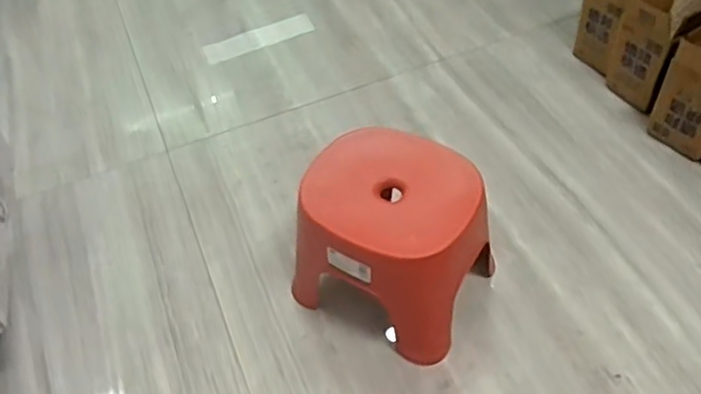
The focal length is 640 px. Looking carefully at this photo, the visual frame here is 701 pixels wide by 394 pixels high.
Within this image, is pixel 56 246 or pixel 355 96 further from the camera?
pixel 355 96

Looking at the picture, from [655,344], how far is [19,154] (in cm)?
107.1

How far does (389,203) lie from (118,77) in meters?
0.76

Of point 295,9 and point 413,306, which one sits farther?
point 295,9

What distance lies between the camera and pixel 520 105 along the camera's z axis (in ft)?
3.80

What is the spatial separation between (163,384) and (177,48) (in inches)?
29.70

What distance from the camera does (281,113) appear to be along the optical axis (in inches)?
46.45

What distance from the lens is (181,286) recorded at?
3.078 feet

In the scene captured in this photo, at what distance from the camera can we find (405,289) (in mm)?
752

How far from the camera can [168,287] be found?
3.084 ft

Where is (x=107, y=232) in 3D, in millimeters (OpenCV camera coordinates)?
(-385, 56, 1014)

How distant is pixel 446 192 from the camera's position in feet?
2.55

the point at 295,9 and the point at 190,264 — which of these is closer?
the point at 190,264

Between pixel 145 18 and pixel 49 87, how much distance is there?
276 mm

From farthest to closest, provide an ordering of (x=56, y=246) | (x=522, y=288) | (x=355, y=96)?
(x=355, y=96) → (x=56, y=246) → (x=522, y=288)

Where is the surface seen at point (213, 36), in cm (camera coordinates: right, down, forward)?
(-29.0, -34.0, 135.9)

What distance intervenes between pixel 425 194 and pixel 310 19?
2.412ft

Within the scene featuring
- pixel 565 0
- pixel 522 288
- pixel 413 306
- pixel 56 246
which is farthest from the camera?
pixel 565 0

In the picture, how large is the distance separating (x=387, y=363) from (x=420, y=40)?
0.73 metres

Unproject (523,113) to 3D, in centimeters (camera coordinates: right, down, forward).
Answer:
(30.7, -14.8, 113.9)

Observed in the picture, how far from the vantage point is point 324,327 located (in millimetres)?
877

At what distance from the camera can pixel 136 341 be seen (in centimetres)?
88.3

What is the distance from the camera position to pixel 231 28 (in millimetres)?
1381
